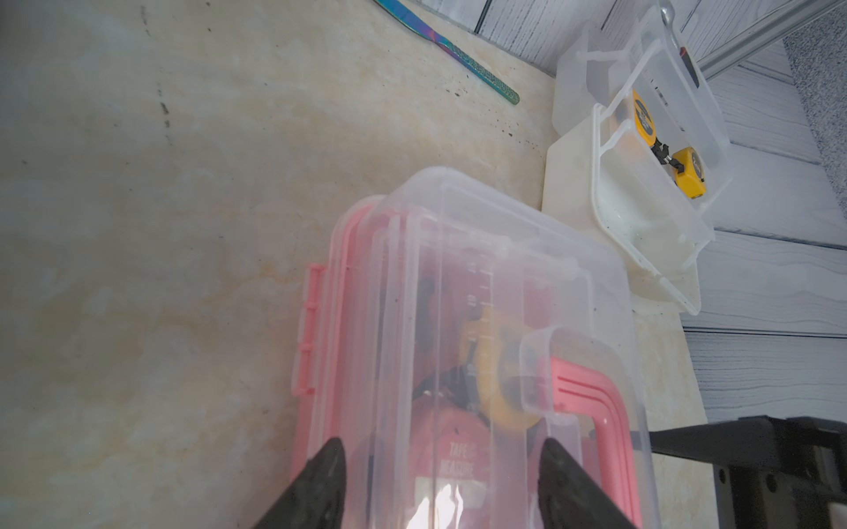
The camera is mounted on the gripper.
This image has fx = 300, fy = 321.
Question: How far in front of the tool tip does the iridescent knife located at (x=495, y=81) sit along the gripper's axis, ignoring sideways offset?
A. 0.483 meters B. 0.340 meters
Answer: B

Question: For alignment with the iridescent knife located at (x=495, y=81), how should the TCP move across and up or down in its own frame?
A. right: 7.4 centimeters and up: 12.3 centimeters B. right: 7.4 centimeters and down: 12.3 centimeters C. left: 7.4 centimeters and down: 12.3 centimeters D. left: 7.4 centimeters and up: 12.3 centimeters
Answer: A

